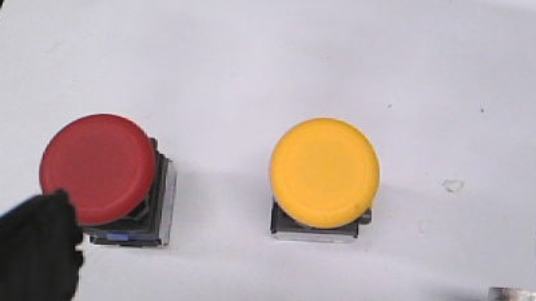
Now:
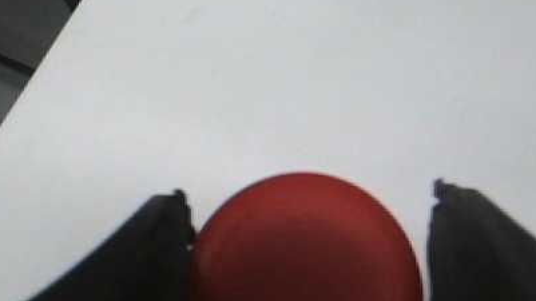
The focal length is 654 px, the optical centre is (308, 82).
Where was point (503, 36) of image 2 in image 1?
[254, 24]
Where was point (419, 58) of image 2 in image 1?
[203, 47]
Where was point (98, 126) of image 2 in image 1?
[6, 127]
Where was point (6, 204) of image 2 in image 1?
out of view
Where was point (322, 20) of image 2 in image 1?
[139, 35]
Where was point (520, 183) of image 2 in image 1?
[271, 110]
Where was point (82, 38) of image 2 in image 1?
out of view
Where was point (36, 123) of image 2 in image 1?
out of view
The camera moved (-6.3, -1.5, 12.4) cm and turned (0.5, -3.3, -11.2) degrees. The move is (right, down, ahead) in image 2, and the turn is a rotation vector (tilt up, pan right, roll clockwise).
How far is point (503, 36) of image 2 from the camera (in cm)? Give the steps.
Match in image 1: (254, 24)
Lens distortion: small
Corrected for the turn = (254, 24) rotated by (-0.5, 3.3, 11.2) degrees = (303, 24)
Shift in x = 303 - 503 = -200 px
Pixels from centre = 303 - 308 = -5 px
Depth = (focal length × move right - pixels from centre × move ahead) / shift = (654 × (-6.3) - (-5) × 12.4) / (-200) = (-4120.2 - (-62)) / (-200) = -4058.2 / (-200) = 20.3 cm
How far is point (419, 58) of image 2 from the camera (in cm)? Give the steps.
Match in image 1: (203, 47)
Lens distortion: small
Corrected for the turn = (203, 47) rotated by (-0.5, 3.3, 11.2) degrees = (249, 37)
Shift in x = 249 - 419 = -170 px
Pixels from centre = 249 - 308 = -59 px
Depth = (focal length × move right - pixels from centre × move ahead) / shift = (654 × (-6.3) - (-59) × 12.4) / (-170) = (-4120.2 - (-731.6)) / (-170) = -3388.6 / (-170) = 19.9 cm
